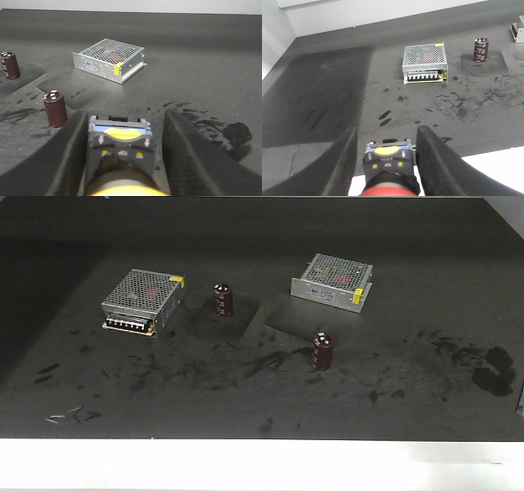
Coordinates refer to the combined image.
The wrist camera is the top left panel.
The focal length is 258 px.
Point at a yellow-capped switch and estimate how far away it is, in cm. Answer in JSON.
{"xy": [120, 142], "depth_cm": 9.9}
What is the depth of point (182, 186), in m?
0.090
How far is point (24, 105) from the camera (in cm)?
46.1
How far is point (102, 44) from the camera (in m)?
0.590
